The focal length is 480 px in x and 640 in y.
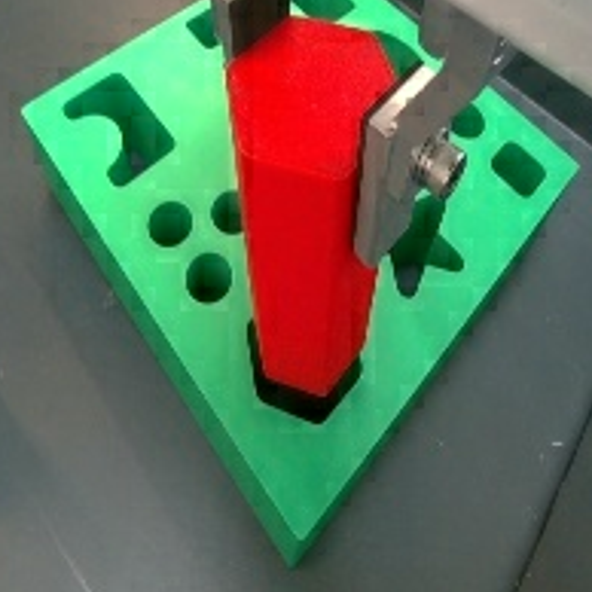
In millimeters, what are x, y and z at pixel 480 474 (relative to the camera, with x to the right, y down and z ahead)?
(96, 69, 251)

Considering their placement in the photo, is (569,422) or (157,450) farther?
(569,422)

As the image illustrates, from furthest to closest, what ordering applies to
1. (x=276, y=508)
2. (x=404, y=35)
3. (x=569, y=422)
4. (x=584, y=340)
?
(x=404, y=35), (x=584, y=340), (x=569, y=422), (x=276, y=508)

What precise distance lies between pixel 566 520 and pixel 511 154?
0.507 ft

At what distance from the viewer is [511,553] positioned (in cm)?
23.6

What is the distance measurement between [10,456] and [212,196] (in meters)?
0.138

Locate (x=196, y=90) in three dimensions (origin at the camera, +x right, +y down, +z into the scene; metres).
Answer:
(-0.058, -0.091, 0.275)

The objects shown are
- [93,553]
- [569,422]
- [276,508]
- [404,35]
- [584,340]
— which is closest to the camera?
[276,508]

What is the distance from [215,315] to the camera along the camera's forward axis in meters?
0.218

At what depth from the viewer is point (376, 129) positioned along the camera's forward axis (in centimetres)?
10.4

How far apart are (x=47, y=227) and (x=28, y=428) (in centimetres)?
9.7

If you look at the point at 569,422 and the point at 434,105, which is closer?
the point at 434,105

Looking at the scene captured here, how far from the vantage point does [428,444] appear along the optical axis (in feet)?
0.836

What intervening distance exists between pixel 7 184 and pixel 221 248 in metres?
0.166

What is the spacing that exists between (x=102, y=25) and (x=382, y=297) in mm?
288

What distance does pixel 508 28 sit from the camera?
0.233ft

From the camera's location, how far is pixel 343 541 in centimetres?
23.3

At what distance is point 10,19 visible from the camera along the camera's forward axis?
0.362 meters

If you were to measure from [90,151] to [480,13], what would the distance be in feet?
0.746

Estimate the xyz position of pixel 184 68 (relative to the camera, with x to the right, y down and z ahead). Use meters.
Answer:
(-0.067, -0.103, 0.281)

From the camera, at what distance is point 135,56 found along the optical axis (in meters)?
0.283

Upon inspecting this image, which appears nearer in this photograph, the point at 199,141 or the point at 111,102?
the point at 199,141

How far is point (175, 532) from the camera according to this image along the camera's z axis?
0.748ft
